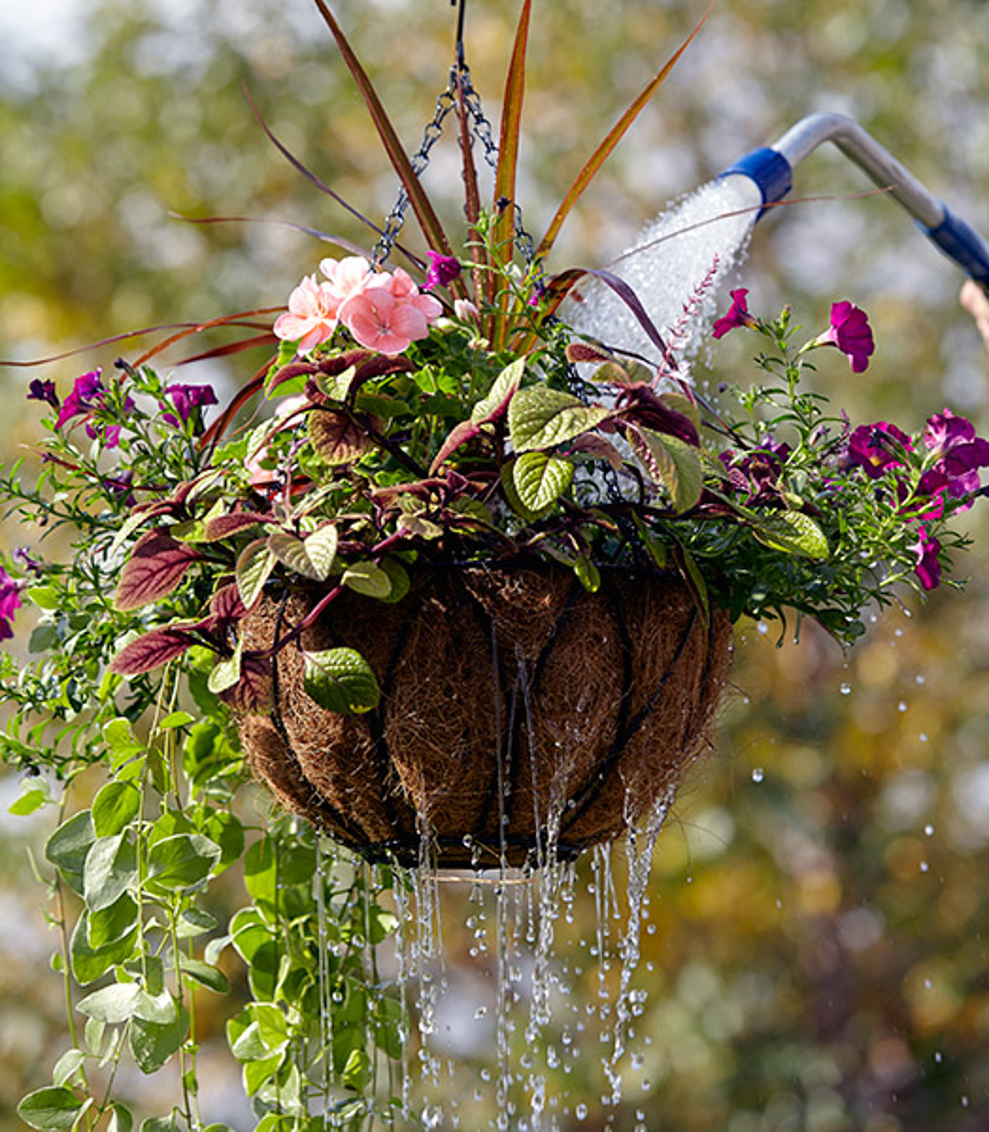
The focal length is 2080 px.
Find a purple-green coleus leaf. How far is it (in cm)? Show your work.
Pixel: (484, 412)
Opposite edges: (429, 472), (525, 359)
Span in pixels = sqrt((525 - 429)^2 + (472 - 359)^2) = 148 px
Real span ≈ 9.6 cm
Depth = focal length * real span / span in pixels = 2080 * 9.6 / 148 = 134.9 cm
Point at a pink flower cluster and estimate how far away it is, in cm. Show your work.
Pixel: (359, 308)
Opposite edges: (276, 321), (442, 308)
Span in pixels = sqrt((442 - 276)^2 + (321 - 308)^2) = 167 px
Real span ≈ 11.2 cm
Depth = focal length * real span / span in pixels = 2080 * 11.2 / 167 = 139.5 cm
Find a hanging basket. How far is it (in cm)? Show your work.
Pixel: (493, 712)
Opposite edges: (248, 749), (723, 678)
Span in pixels = sqrt((723 - 248)^2 + (749 - 678)^2) = 480 px
Real span ≈ 33.3 cm
Depth = focal length * real span / span in pixels = 2080 * 33.3 / 480 = 144.3 cm
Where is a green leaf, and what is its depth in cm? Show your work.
Pixel: (550, 417)
Opposite edges: (508, 421), (610, 412)
Span in pixels = sqrt((610 - 508)^2 + (421 - 412)^2) = 102 px
Real span ≈ 6.5 cm
Depth = focal length * real span / span in pixels = 2080 * 6.5 / 102 = 132.5 cm
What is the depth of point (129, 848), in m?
1.48
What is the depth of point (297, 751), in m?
1.45
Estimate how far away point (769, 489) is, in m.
1.48
